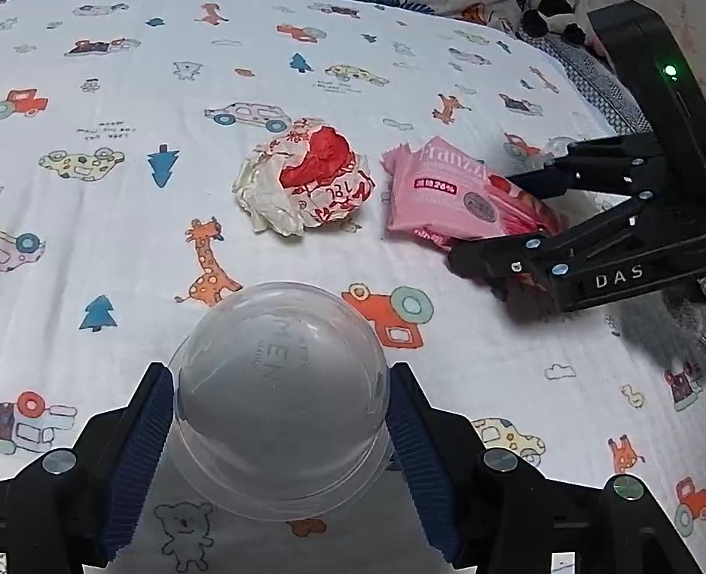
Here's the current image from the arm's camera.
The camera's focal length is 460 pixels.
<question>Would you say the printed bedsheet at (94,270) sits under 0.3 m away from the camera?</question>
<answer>Yes.</answer>
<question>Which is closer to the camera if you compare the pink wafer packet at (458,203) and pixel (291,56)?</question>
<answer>The pink wafer packet at (458,203).</answer>
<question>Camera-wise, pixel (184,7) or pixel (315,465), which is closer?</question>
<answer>Pixel (315,465).</answer>
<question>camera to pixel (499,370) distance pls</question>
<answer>Approximately 0.212 m.</answer>
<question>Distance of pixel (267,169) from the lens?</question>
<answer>Approximately 0.193 m.</answer>
